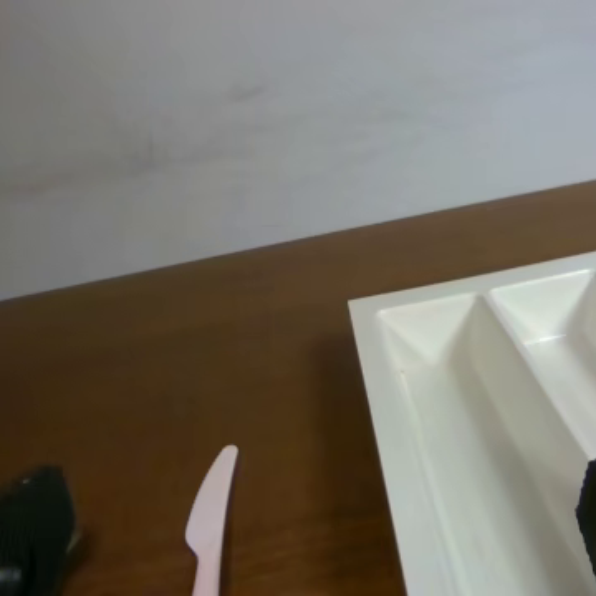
By how much, and which way, is the knife at x=206, y=514 off to the side of the gripper? No need to be exact.
Answer: Should be 7 centimetres to the left.
vertical distance from gripper axis to the knife at x=206, y=514 (end-effector frame)? No need to be exact.
Answer: Move 18 centimetres down.
The knife at x=206, y=514: how far in front of the fingers, along the direction the hand points? No need to be exact.
Answer: 15 centimetres or so.
